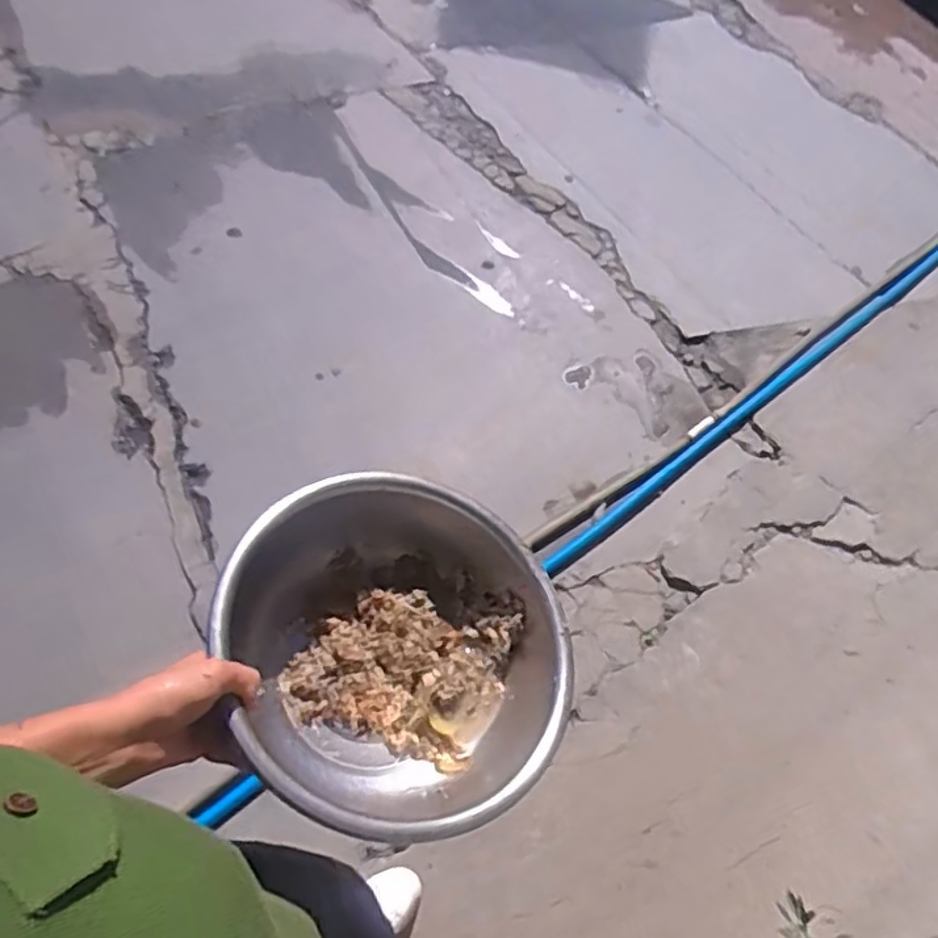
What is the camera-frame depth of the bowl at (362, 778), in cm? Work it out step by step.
Opposite edges: (389, 472), (389, 844)
Actual size across the view: about 33.6 cm
Apparent size = 844 - 472 = 372 px
Focal length: about 740 px
Distance = focal length * actual size / apparent size = 740 * 33.6 / 372 = 66.8 cm
